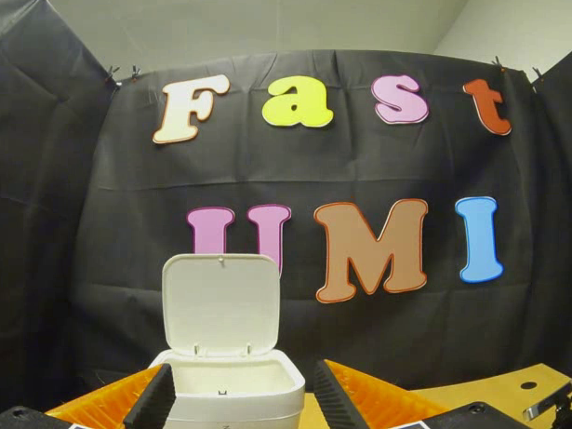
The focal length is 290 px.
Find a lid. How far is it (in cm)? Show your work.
Pixel: (219, 287)
Edge pixels: (163, 304), (279, 304)
Span in pixels = 279 - 163 = 116 px
True span ~ 19.0 cm
Distance from the camera = focal length * true span / span in pixels = 290 * 19.0 / 116 = 47.5 cm
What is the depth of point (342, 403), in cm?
9.3
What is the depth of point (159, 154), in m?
0.948
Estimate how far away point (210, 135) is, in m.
0.924
